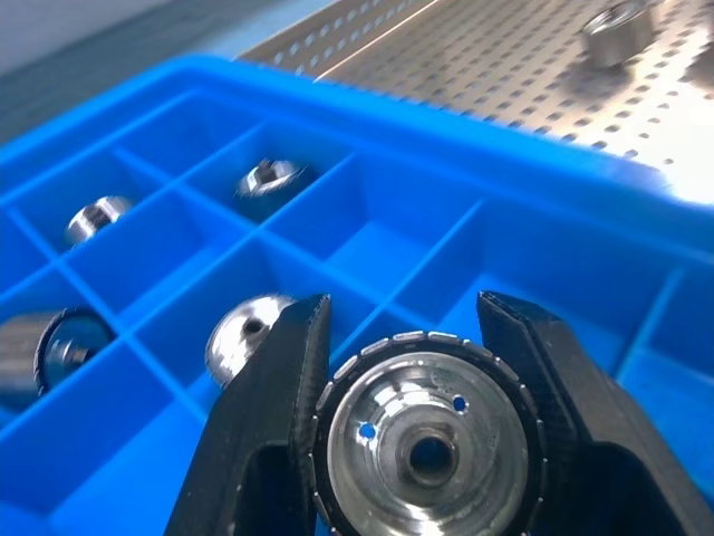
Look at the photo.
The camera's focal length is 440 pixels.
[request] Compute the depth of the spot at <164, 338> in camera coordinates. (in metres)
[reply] 0.140 m.
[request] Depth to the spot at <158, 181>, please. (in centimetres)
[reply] 19.2 cm.
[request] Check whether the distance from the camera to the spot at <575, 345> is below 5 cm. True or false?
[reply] False.
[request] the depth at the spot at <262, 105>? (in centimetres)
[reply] 19.4 cm.
